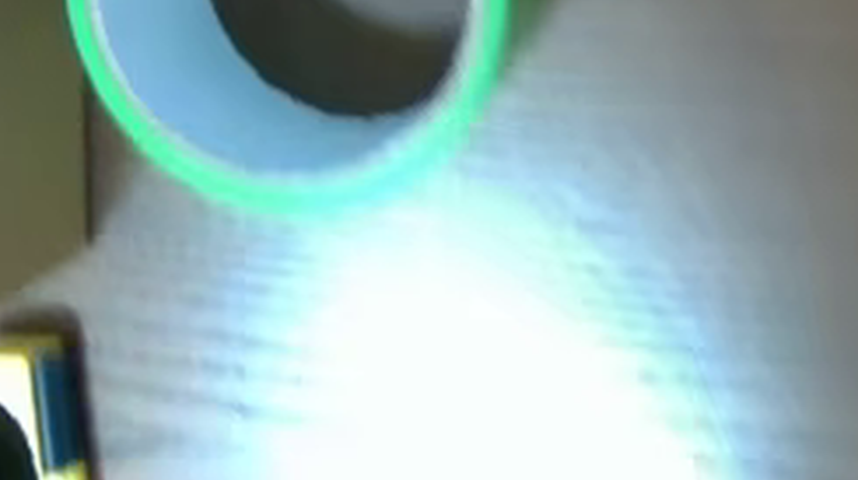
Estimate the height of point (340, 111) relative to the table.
0.0 centimetres
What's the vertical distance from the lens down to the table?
25.9 centimetres
